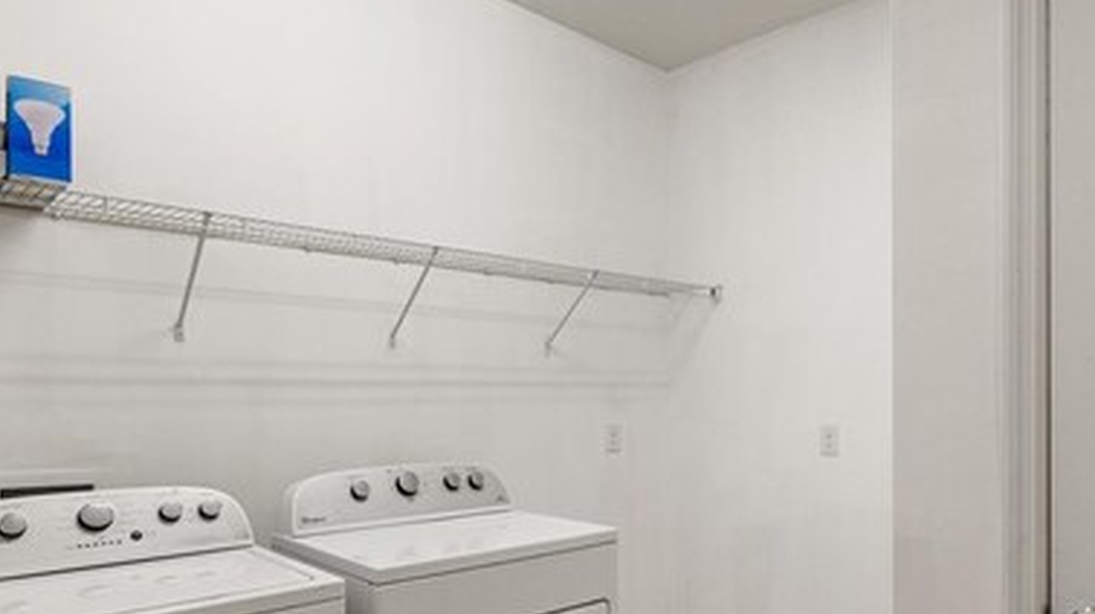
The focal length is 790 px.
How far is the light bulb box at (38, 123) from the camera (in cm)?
161.2
